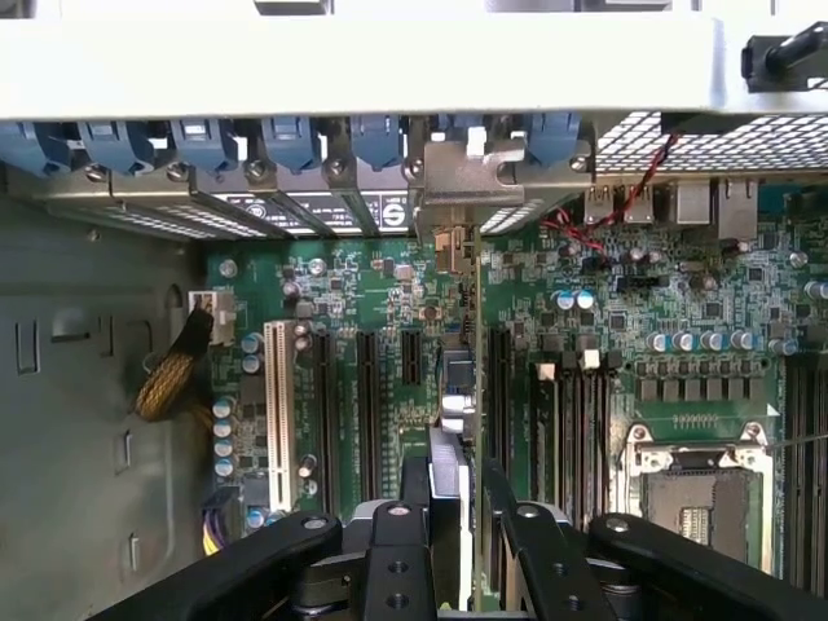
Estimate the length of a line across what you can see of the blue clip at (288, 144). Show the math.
Physical size ≈ 1.2 cm
Opposite edges: (267, 149), (318, 139)
Apparent size = √((318 − 267)² + (149 − 139)²) = 52 px
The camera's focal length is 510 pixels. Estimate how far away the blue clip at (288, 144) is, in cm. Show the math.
Distance = focal length × physical size / apparent size = 510 × 1.2 / 52 = 11.8 cm
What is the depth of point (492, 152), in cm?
12.6
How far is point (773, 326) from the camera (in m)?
0.24
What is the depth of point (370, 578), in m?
0.08
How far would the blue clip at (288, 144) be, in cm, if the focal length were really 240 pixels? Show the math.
Distance = focal length × physical size / apparent size = 240 × 1.2 / 52 = 5.5 cm
